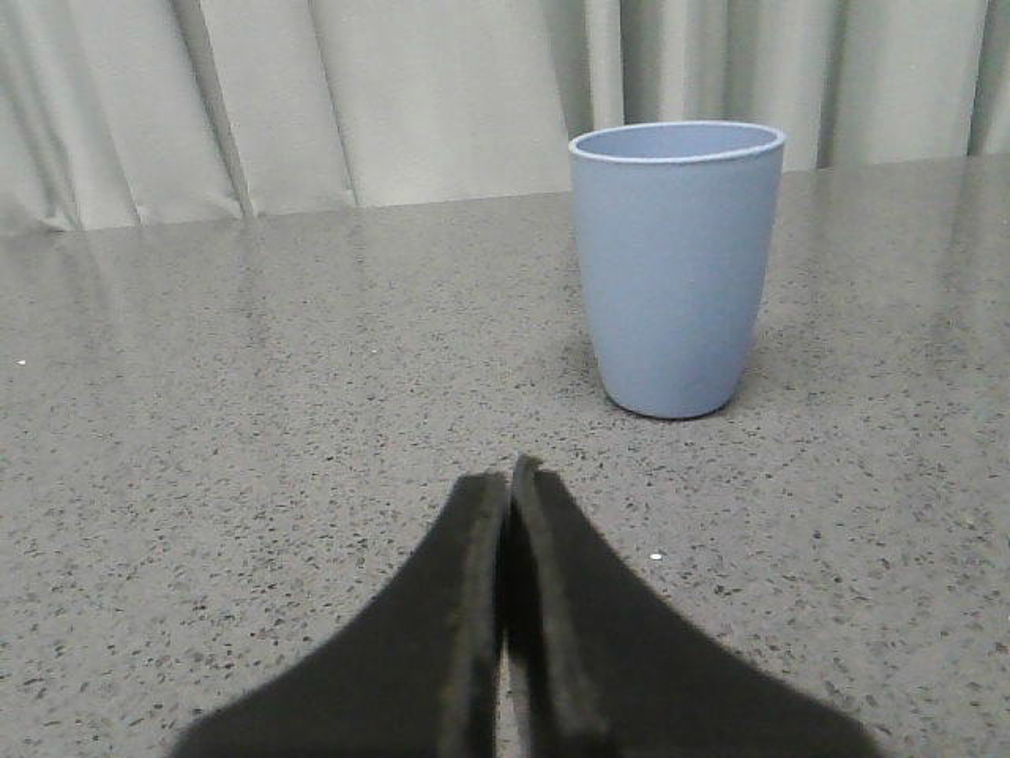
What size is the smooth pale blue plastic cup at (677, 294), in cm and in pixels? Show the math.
Physical size ≈ 12.1 cm
Endpoints: (677, 122), (677, 417)
Size in the image = 417 - 122 = 295 px
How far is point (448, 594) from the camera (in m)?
0.081
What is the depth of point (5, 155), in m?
0.629
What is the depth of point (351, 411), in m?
0.330
